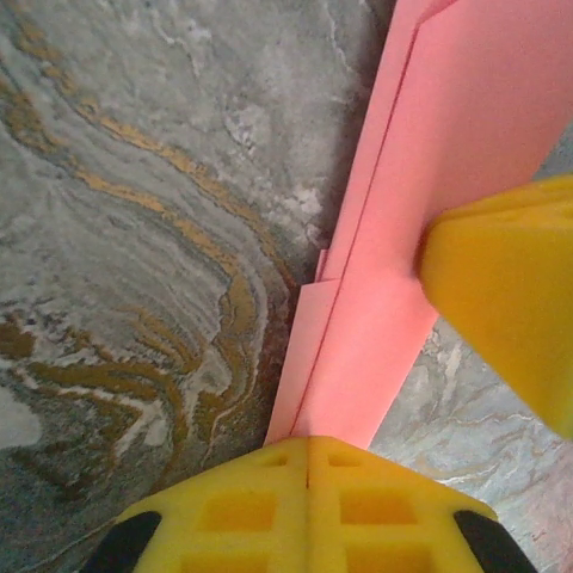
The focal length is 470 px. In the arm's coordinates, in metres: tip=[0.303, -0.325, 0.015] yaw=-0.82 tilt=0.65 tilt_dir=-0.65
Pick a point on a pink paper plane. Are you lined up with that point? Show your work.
Pink paper plane: at (482, 108)
Spot straight below the gripper: (300, 460)
Offset right in the image: about 0.042 m
Offset up in the image: about 0.067 m
Image right, in the arm's axes = (cos(yaw), sin(yaw)) = (cos(-0.82), sin(-0.82)) = (0.682, -0.731)
Image up, in the arm's axes = (-sin(yaw), cos(yaw)) = (0.731, 0.682)
Move = offset right * image right + offset up * image up = 0.042 * (0.682, -0.731) + 0.067 * (0.731, 0.682) = (0.078, 0.015) m
Target = tip + move = (0.303, -0.325) + (0.078, 0.015) = (0.381, -0.310) m
Length of the move = sqrt(0.078^2 + 0.015^2) = 0.079 m
Lined up (within 0.02 m)? 0.079 >= 0.02, so no
